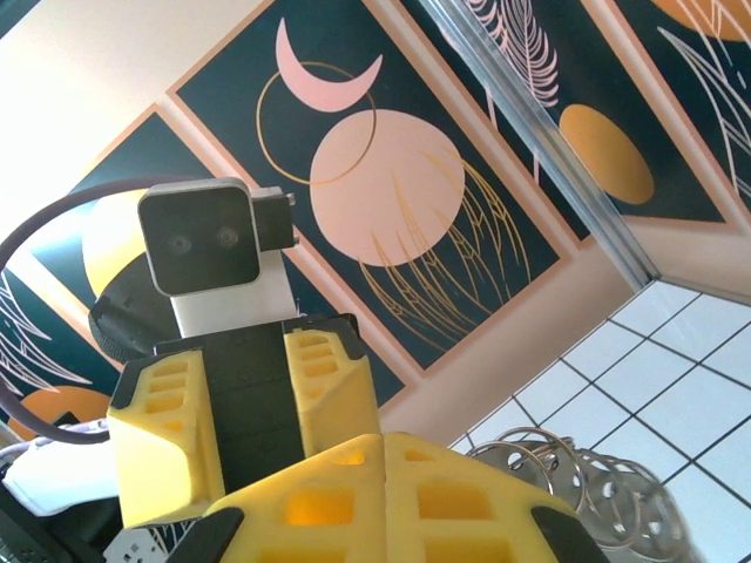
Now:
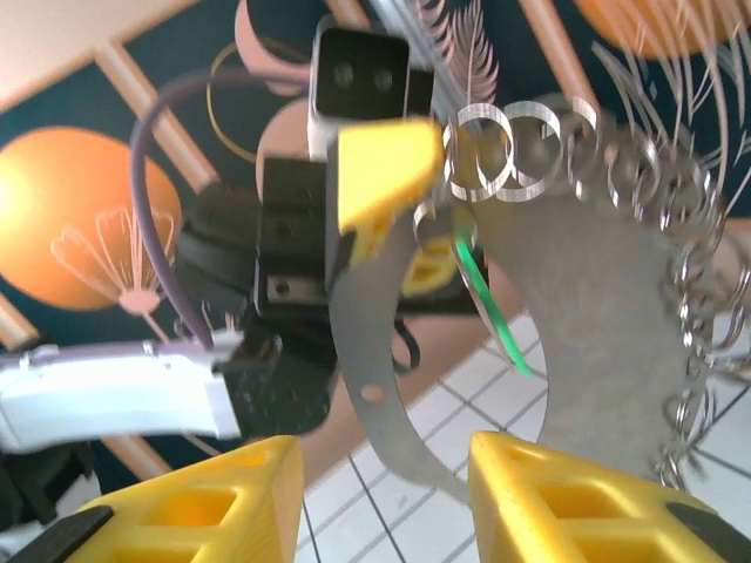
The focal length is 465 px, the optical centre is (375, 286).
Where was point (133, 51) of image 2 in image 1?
[185, 96]
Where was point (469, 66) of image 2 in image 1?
[526, 53]
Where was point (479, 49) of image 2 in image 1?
[533, 36]
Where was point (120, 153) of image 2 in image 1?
hidden
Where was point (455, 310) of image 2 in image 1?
moved
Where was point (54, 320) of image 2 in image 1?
hidden
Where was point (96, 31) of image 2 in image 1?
[154, 83]
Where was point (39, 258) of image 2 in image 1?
hidden
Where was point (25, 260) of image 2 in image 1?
hidden
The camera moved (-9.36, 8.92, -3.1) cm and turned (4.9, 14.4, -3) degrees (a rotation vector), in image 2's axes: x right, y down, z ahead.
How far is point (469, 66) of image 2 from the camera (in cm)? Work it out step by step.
Same point in image 1: (526, 53)
Lens distortion: small
With the camera's turn undone = (526, 53) rotated by (-4.9, -14.4, 3) degrees = (411, 115)
Shift in x = 411 − 469 = -58 px
Pixels from centre = 411 − 375 = 36 px
Depth = (focal length × move right − pixels from centre × move ahead) ÷ shift = (465 × (-9.36) − 36 × (-3.1)) ÷ (-58) = (-4352.4 − (-111.6)) ÷ (-58) = -4240.8 ÷ (-58) = 73.1 cm
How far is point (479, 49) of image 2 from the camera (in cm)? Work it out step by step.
Same point in image 1: (533, 36)
Lens distortion: small
With the camera's turn undone = (533, 36) rotated by (-4.9, -14.4, 3) degrees = (417, 101)
Shift in x = 417 − 479 = -62 px
Pixels from centre = 417 − 375 = 42 px
Depth = (focal length × move right − pixels from centre × move ahead) ÷ shift = (465 × (-9.36) − 42 × (-3.1)) ÷ (-62) = (-4352.4 − (-130.2)) ÷ (-62) = -4222.2 ÷ (-62) = 68.1 cm
